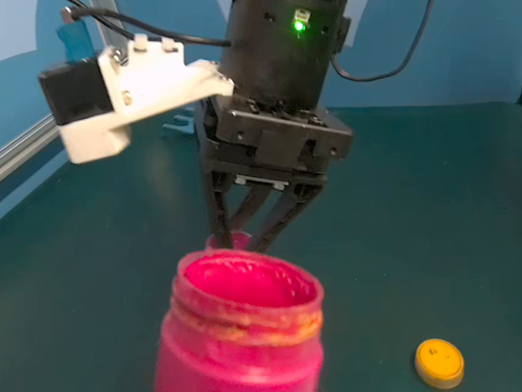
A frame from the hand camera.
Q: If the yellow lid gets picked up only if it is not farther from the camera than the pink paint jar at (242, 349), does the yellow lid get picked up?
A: No
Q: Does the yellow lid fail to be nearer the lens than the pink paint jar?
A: Yes
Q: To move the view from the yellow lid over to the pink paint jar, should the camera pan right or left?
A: Left
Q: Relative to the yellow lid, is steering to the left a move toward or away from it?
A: Away from
